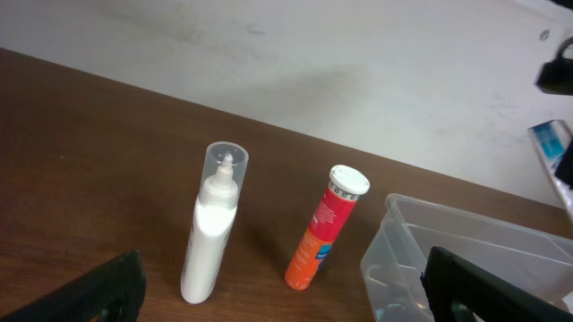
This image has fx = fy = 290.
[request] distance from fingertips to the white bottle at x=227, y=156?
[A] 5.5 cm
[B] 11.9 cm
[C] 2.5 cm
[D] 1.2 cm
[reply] [B]
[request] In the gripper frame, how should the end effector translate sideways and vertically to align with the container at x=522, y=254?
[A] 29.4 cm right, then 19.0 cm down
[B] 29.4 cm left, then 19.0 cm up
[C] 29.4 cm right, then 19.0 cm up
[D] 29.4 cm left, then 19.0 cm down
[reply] [A]
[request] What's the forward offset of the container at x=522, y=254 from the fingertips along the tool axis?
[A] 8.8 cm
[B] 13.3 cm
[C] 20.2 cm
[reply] [C]
